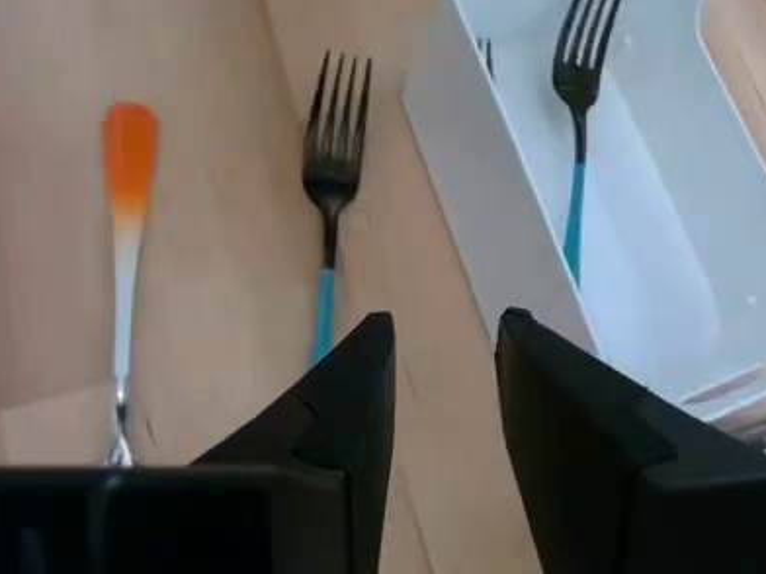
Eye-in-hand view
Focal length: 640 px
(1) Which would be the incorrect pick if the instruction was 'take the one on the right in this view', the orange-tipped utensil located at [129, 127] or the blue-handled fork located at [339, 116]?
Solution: the orange-tipped utensil
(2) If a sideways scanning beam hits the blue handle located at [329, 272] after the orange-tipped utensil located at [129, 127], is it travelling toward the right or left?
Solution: right
